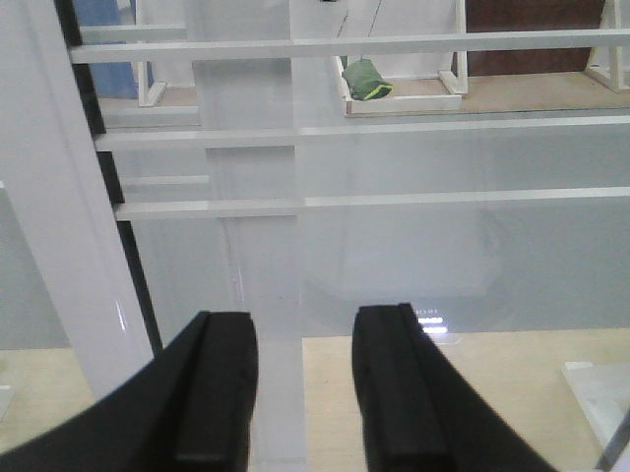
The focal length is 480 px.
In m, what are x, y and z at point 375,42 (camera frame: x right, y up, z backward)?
(0.051, 0.121, -0.345)

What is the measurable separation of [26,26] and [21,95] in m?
0.06

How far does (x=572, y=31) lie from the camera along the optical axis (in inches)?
13.31

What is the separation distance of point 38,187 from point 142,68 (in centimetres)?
14.1

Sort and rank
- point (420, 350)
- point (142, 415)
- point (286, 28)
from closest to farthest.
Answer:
point (142, 415) < point (420, 350) < point (286, 28)

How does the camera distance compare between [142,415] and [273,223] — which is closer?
[142,415]

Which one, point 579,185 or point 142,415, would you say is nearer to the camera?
point 142,415

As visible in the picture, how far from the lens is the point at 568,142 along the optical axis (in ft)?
1.28

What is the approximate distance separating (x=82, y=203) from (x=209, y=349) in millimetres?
378

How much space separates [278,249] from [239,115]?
0.440 feet

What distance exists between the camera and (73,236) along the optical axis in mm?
445

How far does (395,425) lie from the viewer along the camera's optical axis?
0.251ft

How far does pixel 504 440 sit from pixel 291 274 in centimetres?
40.3

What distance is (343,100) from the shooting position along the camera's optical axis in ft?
1.23

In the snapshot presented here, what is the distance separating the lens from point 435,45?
0.34m

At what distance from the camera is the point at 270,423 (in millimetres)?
597

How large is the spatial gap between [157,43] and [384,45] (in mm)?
164

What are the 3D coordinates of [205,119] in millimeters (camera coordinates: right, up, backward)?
(-77, 74, -381)

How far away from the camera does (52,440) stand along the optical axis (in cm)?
7.0

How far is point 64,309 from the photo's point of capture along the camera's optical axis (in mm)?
497

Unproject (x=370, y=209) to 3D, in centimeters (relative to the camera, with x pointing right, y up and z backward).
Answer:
(6.0, 0.3, -43.2)

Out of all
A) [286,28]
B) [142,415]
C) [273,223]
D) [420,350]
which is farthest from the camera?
[273,223]
